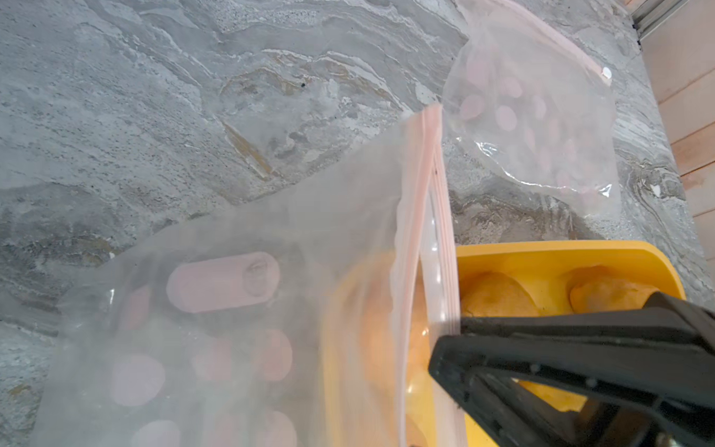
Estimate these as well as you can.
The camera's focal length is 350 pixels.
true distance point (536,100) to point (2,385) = 0.454 meters.
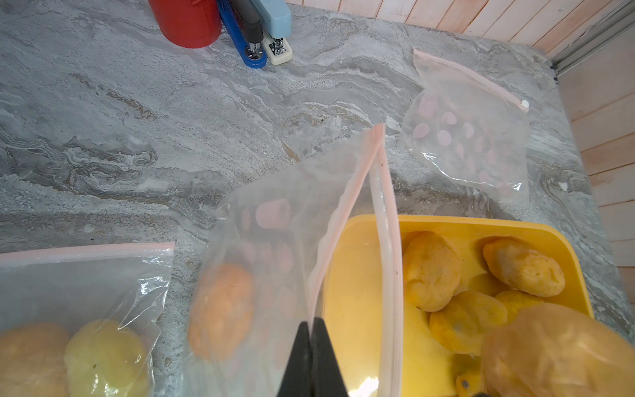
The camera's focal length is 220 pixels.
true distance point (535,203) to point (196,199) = 0.558 meters.
